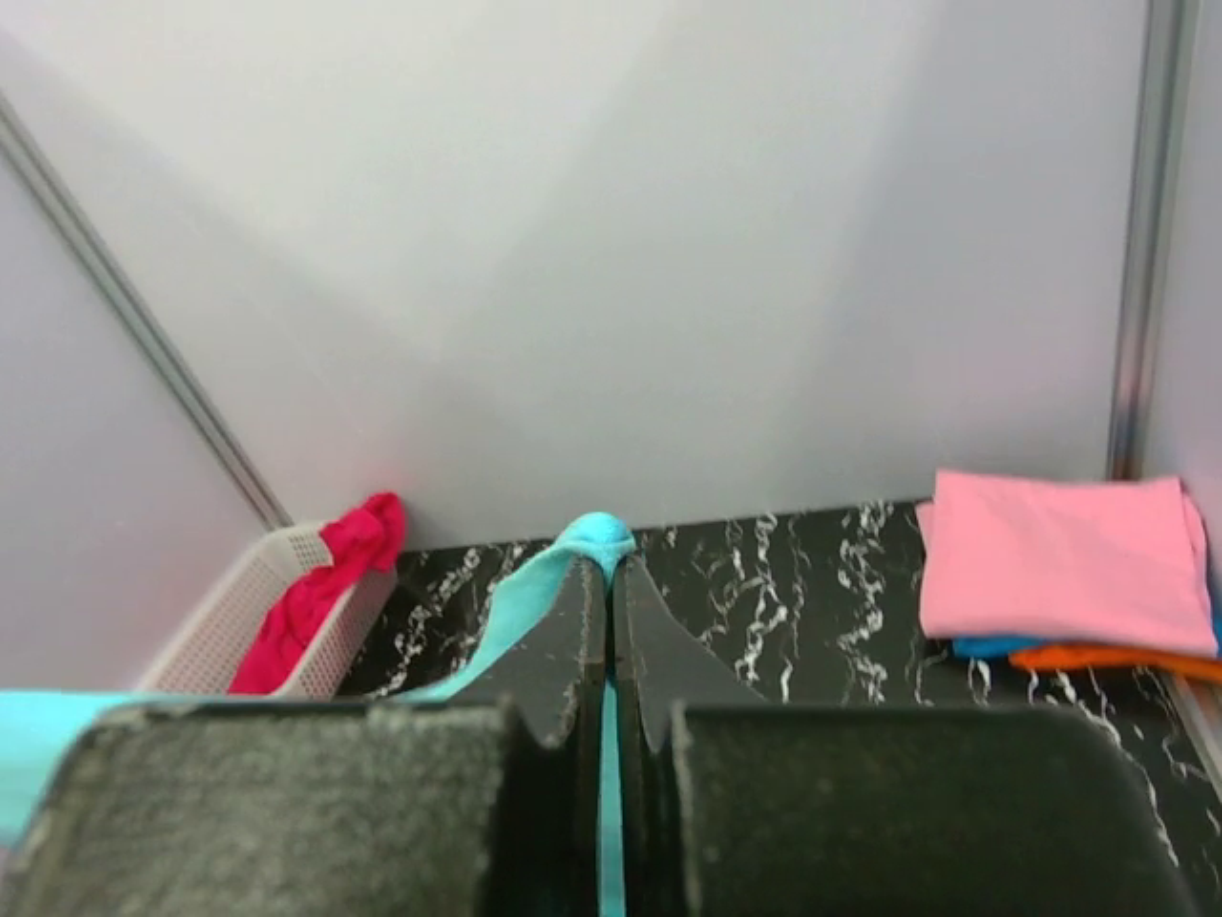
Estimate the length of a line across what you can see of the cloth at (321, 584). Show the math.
True span ≈ 33.1 cm
Endpoints: (231, 682), (399, 502)
Span in pixels = √((399 - 231)² + (682 - 502)²) = 246 px
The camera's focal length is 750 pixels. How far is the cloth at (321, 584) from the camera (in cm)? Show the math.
Distance from the camera = focal length × true span / span in pixels = 750 × 33.1 / 246 = 100.9 cm
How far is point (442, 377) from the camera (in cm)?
99.2
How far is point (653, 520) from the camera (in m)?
1.09
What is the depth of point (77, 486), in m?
0.92
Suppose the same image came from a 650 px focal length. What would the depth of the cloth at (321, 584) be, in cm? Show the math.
Distance from the camera = focal length × true span / span in pixels = 650 × 33.1 / 246 = 87.5 cm
